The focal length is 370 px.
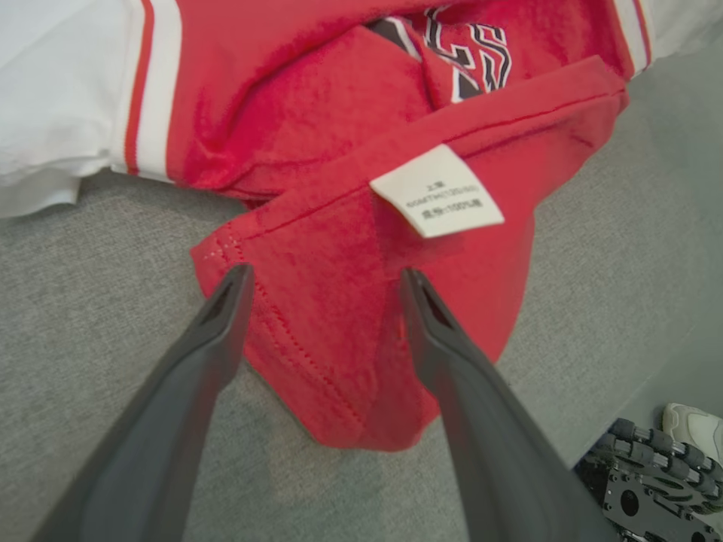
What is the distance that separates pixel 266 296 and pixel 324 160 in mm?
47

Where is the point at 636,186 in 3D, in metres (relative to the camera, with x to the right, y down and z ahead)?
(0.168, -0.052, 0.241)

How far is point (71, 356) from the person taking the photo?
102mm

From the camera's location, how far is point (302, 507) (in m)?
0.123

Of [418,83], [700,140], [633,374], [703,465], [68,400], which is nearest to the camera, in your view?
[68,400]

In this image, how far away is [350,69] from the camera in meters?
0.121

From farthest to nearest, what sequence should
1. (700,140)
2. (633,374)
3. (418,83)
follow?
(700,140), (633,374), (418,83)

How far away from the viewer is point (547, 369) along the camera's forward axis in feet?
0.592

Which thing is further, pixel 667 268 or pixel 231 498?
pixel 667 268

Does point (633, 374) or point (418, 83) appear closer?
point (418, 83)

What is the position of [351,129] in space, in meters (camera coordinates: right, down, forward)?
(-0.004, -0.046, 0.118)

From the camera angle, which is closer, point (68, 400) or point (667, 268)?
point (68, 400)

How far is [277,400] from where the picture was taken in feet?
0.413

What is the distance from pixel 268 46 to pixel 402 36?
0.164ft

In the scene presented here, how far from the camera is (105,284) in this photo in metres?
0.111

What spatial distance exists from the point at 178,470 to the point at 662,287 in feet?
0.883

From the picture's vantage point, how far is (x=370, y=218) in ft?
0.357

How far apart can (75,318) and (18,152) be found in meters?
0.052

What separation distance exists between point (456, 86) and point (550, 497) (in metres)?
0.122

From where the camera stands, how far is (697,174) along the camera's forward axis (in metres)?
0.279

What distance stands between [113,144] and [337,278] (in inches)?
3.12

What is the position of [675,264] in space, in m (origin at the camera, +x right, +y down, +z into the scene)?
(0.191, -0.004, 0.242)

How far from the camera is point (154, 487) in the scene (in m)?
0.055
